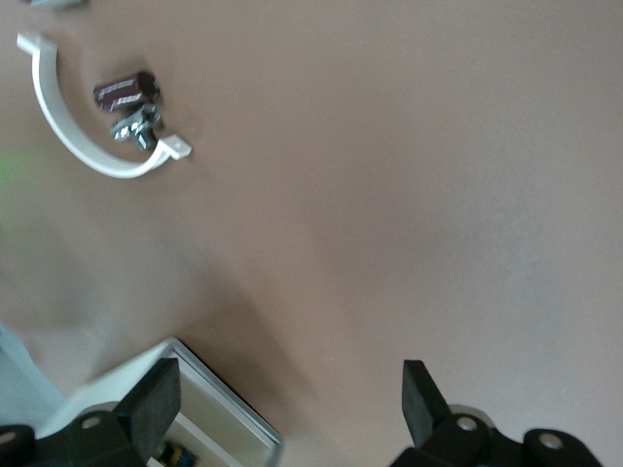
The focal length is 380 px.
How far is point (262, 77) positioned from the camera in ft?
1.128

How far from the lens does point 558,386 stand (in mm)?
429

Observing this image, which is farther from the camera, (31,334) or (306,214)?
(31,334)

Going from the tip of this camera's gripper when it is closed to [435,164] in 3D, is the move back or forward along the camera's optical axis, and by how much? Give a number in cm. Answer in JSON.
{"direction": "forward", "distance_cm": 17.6}

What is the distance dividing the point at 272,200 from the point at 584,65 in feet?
0.957

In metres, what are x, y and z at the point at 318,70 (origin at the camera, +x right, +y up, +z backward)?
(0.004, 0.145, -0.327)

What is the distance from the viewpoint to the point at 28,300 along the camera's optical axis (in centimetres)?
66.5

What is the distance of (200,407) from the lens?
2.074 feet

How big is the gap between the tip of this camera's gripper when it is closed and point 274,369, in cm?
42.5

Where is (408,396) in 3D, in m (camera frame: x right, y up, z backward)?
(0.035, -0.060, -0.142)

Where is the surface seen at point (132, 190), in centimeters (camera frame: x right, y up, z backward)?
(-22.3, 5.8, -46.0)

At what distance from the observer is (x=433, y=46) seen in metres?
0.293

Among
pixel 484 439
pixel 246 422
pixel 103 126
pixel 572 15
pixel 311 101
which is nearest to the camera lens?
pixel 484 439

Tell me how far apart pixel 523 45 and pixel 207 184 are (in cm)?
32.2

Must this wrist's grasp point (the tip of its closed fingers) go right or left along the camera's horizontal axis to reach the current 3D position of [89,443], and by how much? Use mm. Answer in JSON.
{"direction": "left", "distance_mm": 47}

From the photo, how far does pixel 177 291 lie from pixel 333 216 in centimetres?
27.3

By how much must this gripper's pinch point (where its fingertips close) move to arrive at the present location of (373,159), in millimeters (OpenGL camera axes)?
(65, 136, -190)

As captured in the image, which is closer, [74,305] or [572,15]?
[572,15]

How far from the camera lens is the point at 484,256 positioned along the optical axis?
372 millimetres

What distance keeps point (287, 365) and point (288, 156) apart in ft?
1.049

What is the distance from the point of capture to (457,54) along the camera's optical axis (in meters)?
0.292

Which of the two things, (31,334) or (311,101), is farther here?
(31,334)

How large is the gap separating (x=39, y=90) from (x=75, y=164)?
96 mm

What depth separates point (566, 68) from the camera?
276 millimetres

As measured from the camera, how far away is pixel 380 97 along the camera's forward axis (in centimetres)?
32.4

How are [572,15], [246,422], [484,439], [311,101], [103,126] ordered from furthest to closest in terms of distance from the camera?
1. [246,422]
2. [103,126]
3. [311,101]
4. [572,15]
5. [484,439]

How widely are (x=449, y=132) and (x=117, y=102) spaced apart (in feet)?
1.047
